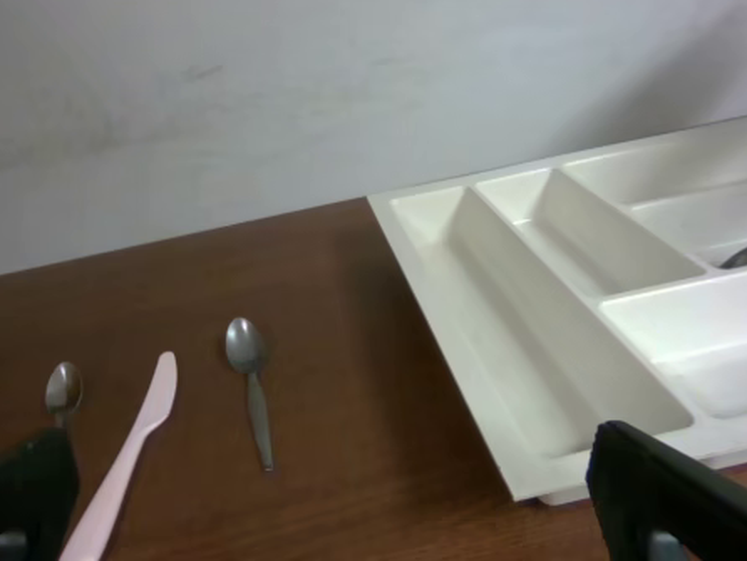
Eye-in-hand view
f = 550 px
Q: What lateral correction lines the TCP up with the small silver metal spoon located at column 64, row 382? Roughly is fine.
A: Left: 8 inches.
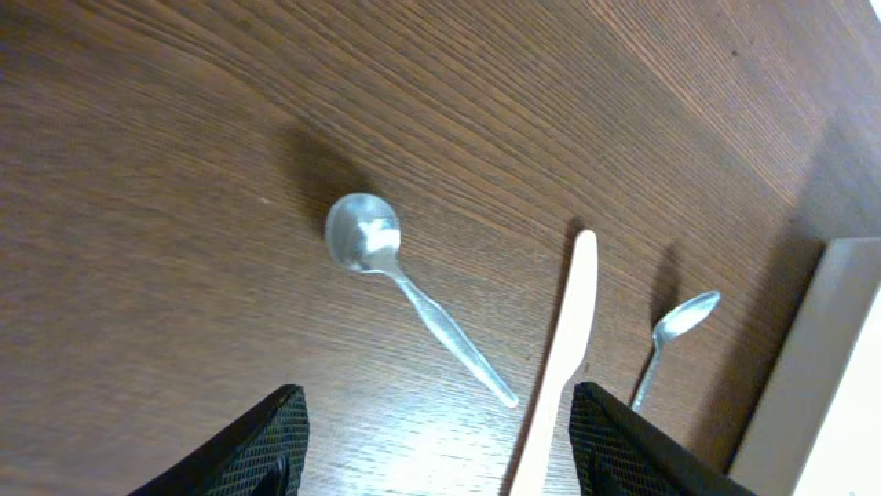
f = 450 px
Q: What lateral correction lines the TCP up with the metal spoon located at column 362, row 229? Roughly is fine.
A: Left: 1 inch.
